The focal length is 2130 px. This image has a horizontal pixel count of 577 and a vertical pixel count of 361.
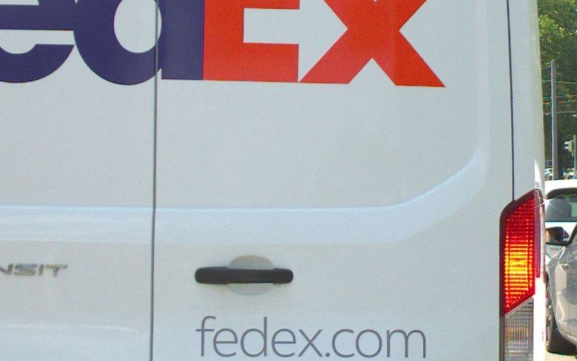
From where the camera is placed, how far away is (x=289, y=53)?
17.0 feet

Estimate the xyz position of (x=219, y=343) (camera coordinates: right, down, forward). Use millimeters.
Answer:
(-168, 391, 5133)

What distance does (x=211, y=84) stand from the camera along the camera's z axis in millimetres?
5192

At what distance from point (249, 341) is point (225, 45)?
0.72m

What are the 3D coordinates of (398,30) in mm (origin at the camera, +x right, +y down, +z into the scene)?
(268, -363, 5202)

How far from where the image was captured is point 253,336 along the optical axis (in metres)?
5.13

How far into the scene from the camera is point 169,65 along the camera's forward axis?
17.1 ft

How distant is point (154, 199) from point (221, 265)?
0.24m

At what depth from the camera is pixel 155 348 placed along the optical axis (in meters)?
5.17

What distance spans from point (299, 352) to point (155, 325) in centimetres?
36

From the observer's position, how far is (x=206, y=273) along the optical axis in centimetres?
514

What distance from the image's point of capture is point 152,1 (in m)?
5.21

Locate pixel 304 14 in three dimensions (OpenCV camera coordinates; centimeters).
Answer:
(4, -40, 519)

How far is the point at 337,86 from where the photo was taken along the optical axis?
520cm

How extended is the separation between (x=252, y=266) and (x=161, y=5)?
2.20ft

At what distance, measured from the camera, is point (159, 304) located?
5132 mm

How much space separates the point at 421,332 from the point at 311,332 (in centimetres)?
27

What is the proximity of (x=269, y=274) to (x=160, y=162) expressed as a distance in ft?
1.25
